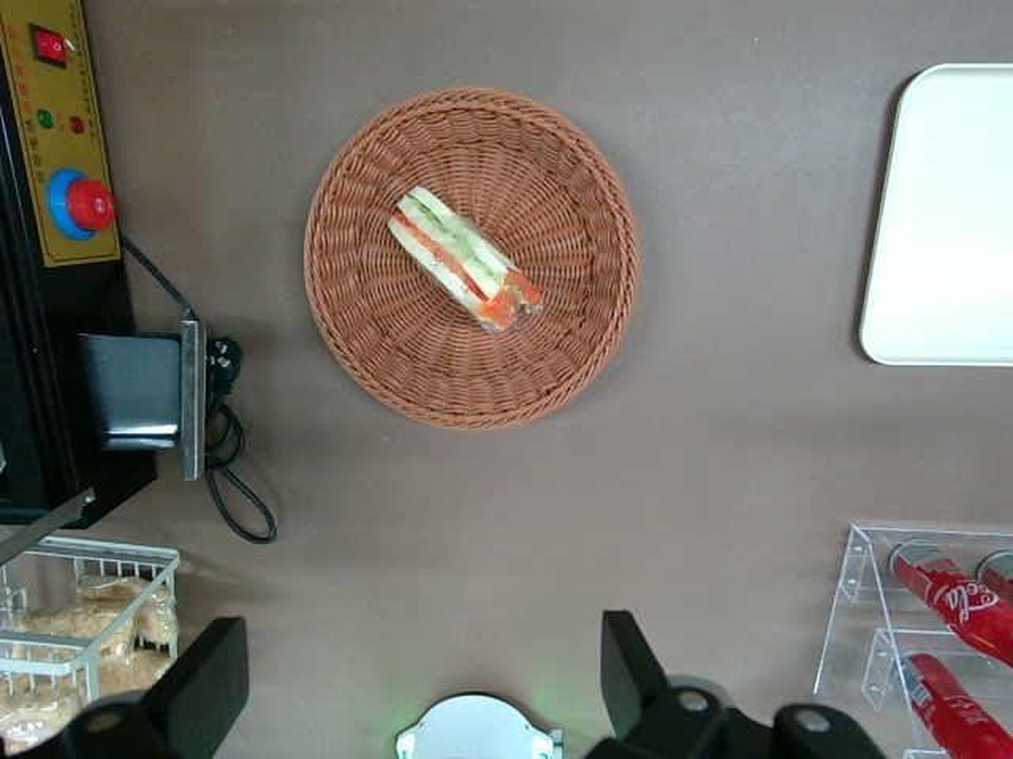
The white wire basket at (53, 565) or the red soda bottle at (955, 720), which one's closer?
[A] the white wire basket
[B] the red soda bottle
B
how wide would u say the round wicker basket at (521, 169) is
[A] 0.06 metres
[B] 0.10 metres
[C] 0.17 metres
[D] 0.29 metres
D
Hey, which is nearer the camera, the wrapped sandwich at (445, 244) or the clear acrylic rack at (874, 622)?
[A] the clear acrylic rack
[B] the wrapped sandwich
B
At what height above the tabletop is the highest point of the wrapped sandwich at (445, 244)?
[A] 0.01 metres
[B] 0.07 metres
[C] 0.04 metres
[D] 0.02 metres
B
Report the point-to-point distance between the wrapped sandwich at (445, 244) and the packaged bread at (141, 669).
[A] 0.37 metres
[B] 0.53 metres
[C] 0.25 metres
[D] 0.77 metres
B
